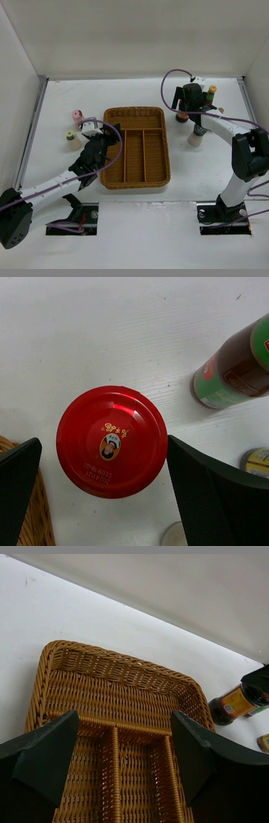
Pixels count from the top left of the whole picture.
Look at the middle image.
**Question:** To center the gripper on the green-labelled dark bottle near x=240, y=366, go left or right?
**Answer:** It's right for the green-labelled dark bottle near x=240, y=366.

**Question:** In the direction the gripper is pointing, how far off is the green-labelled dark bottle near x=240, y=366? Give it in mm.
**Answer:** About 36 mm along the axis.

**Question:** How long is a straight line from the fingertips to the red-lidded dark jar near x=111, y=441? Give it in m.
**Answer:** Distance is 0.023 m.

